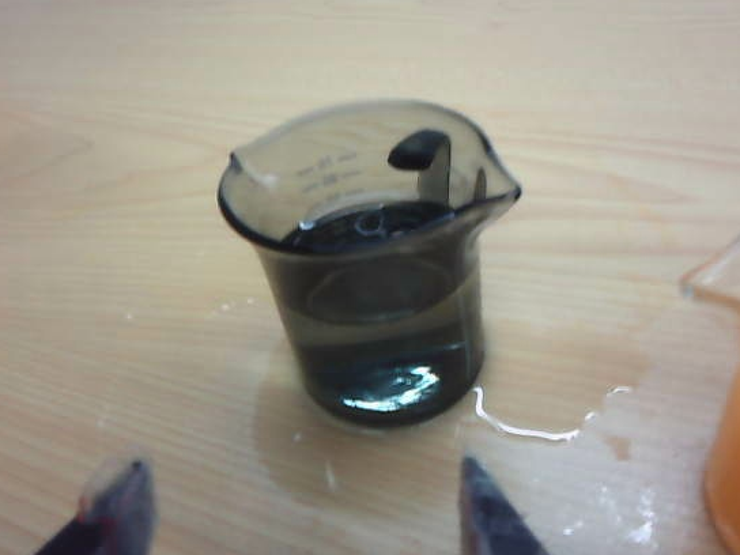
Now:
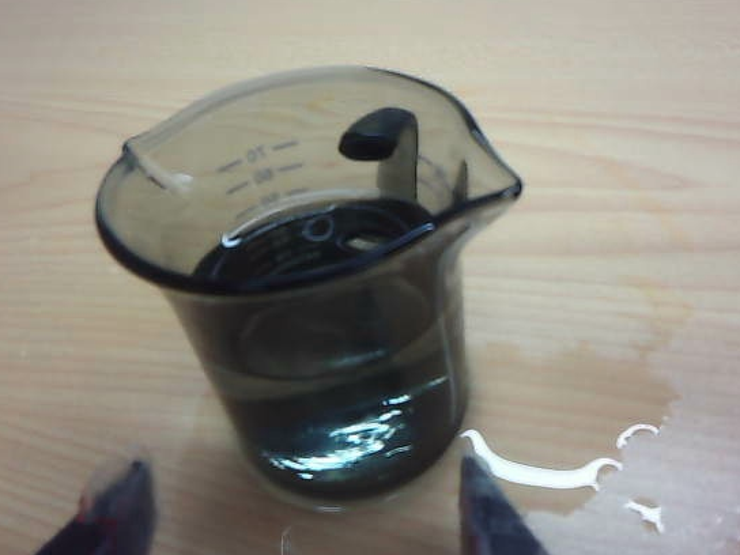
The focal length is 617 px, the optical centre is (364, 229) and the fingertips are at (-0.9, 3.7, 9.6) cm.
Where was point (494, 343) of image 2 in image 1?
[506, 320]
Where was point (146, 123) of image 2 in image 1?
[222, 133]
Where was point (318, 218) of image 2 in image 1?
[369, 214]
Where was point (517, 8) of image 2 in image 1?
[548, 40]
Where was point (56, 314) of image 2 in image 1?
[155, 286]
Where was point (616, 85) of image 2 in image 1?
[630, 111]
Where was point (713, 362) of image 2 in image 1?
[685, 341]
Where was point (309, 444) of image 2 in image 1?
[356, 382]
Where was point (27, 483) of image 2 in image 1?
[140, 409]
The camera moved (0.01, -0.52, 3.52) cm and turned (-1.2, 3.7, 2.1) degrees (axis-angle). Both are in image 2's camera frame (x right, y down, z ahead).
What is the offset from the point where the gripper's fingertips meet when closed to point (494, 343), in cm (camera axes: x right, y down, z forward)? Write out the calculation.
Match in image 1: (506, 320)
Lens distortion: small
Without the rotation = (506, 320) rotated by (1.2, -3.7, -2.1) degrees = (467, 301)
Shift in y = 301 − 343 = -42 px
Pixels from centre = 301 − 229 = 72 px
Depth = (focal length × move down − pixels from centre × move ahead) ÷ shift = (617 × (-0.52) − 72 × 3.52) ÷ (-42) = (-320.84 − 253.44) ÷ (-42) = -574.28 ÷ (-42) = 13.7 cm
Right of the camera = (x − centre x) × depth ÷ focal length = (494 − 364) × 13.7 ÷ 617 = 2.9 cm
Down from the camera = (y − centre y) × depth ÷ focal length = (343 − 229) × 13.7 ÷ 617 = 2.5 cm
From the fingertips = (right, down, depth) − fingertips = (2.9, 2.5, 13.7) − (-0.9, 3.7, 9.6) = (3.8, -1.2, 4.1) cm
Would closing now pinch that exact spot? no
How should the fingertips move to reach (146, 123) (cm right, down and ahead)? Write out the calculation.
Match in image 1: (222, 133)
Lens distortion: small
Without the rotation = (222, 133) rotated by (1.2, -3.7, -2.1) degrees = (175, 124)
Shift in x = 175 − 146 = 29 px
Pixels from centre = 175 − 364 = -189 px
Depth = (focal length × move right − pixels from centre × move ahead) ÷ shift = (617 × 0.01 − (-189) × 3.52) ÷ 29 = (6.17 − (-665.28)) ÷ 29 = 671.45 ÷ 29 = 23.2 cm
Right of the camera = (x − centre x) × depth ÷ focal length = (146 − 364) × 23.2 ÷ 617 = -8.2 cm
Down from the camera = (y − centre y) × depth ÷ focal length = (123 − 229) × 23.2 ÷ 617 = -4.0 cm
From the fingertips = (right, down, depth) − fingertips = (-8.2, -4.0, 23.2) − (-0.9, 3.7, 9.6) = (-7.3, -7.7, 13.6) cm
Would closing now pinch that exact spot? no
